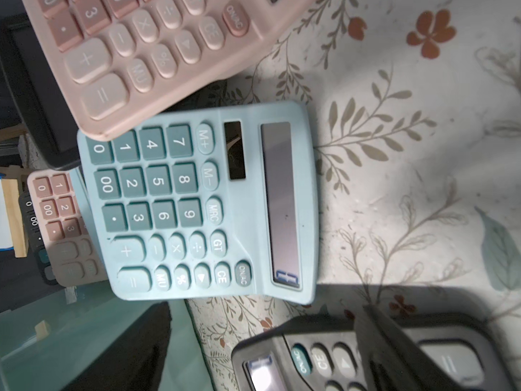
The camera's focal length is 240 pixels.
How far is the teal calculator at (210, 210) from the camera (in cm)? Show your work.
Physical size ~ 14.8 cm
Edge pixels: (94, 221), (317, 200)
Size in pixels = sqrt((317 - 94)**2 + (221 - 200)**2) = 224 px
Distance = focal length * physical size / size in pixels = 240 * 14.8 / 224 = 15.9 cm
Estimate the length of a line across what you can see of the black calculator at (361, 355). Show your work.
Physical size ~ 14.3 cm
Edge pixels: (232, 355), (500, 355)
Size in pixels = 500 - 232 = 268 px
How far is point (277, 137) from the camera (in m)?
0.14
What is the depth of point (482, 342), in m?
0.10
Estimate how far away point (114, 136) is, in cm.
12.9
